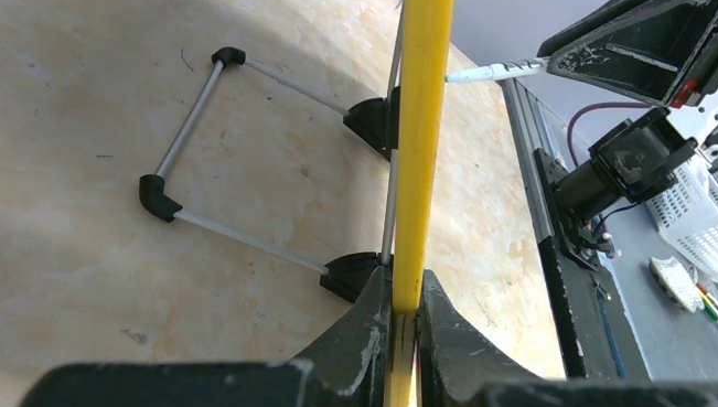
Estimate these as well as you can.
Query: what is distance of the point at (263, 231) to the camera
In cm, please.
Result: 26.7 centimetres.
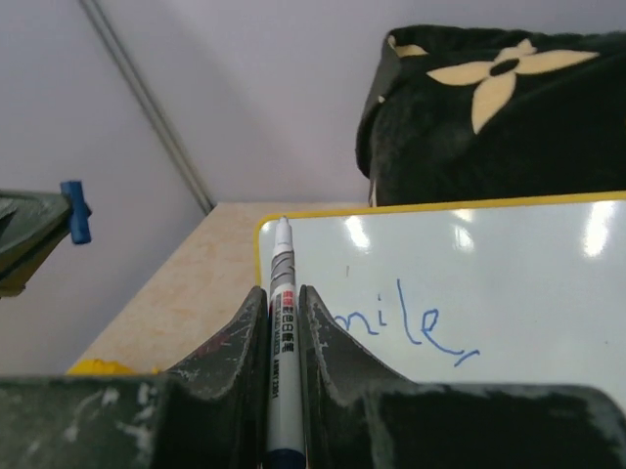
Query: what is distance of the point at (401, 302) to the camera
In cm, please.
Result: 37.0 centimetres.
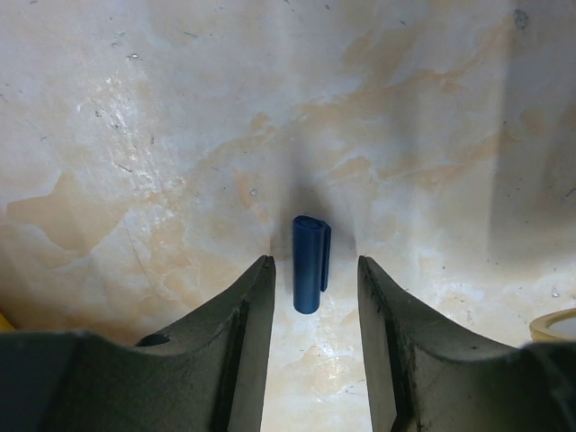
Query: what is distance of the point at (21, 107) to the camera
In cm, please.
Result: 13.1 centimetres.
